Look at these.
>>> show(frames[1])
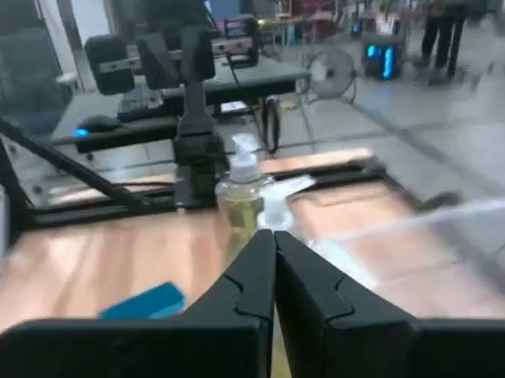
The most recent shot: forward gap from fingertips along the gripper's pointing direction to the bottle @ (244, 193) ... 22.7 centimeters
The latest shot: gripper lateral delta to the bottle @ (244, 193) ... 0.4 centimeters left
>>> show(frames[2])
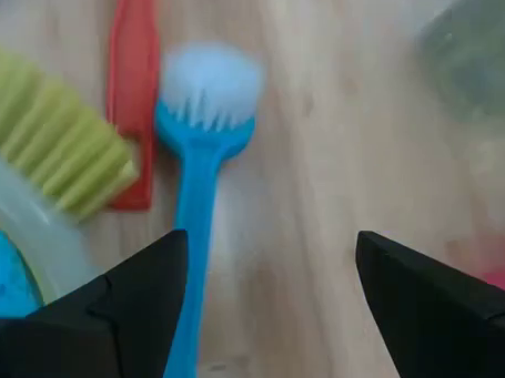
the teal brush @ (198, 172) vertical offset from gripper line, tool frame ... 0.7 centimeters up
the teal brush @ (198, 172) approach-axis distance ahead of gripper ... 4.7 centimeters
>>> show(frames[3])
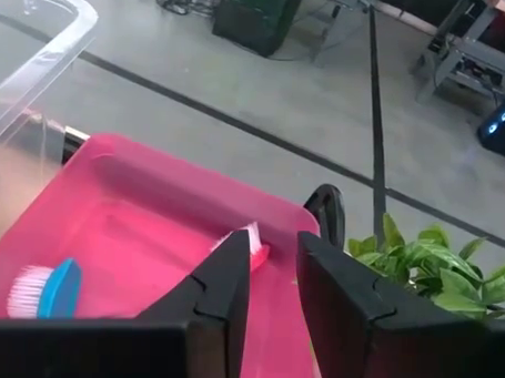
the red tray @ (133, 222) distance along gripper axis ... 18.5 centimeters
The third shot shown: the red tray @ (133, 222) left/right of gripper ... left
